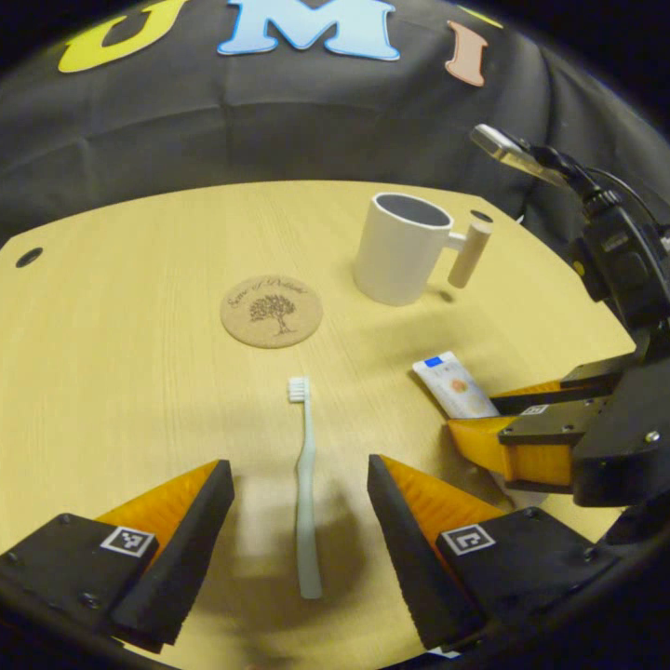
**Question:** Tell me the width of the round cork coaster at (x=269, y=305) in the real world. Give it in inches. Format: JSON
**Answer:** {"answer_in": 4}

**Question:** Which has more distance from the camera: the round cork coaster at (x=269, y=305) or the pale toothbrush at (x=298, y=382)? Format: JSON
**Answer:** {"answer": "round cork coaster"}

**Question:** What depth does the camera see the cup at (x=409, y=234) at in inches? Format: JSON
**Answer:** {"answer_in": 9}

